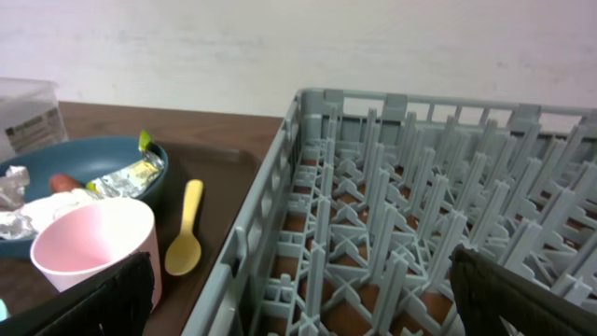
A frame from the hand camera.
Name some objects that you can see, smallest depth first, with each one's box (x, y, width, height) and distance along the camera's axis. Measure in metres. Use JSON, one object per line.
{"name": "pink cup", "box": [30, 198, 131, 109], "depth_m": 0.241}
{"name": "white crumpled tissue", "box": [0, 166, 103, 74], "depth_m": 0.262}
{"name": "yellow spoon", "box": [165, 179, 38, 96], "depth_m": 0.296}
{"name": "gray plastic dish rack", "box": [183, 89, 414, 247], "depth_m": 0.343}
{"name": "reddish brown round object", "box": [49, 174, 33, 19], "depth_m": 0.355}
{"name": "silver crumpled wrapper", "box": [87, 151, 77, 47], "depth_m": 0.378}
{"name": "blue bowl", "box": [0, 136, 168, 123], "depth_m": 0.410}
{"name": "clear plastic container", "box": [0, 77, 68, 84], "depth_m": 0.430}

